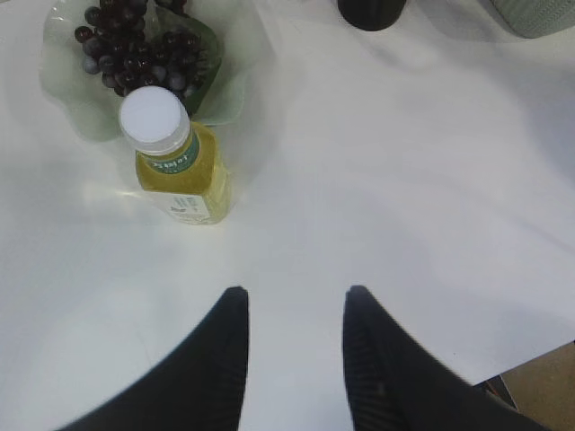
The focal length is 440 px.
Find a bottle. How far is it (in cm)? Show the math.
Position in the image: (181, 170)
Endpoints: (136, 169), (216, 142)
Apparent span = √((216 - 136)² + (169 - 142)²) = 84 px
Physical span ≈ 6.4 cm
Depth = focal length · physical span / apparent span = 440 · 6.4 / 84 = 33.5 cm
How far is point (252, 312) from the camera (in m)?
0.445
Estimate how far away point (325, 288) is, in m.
0.453
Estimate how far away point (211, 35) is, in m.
0.469
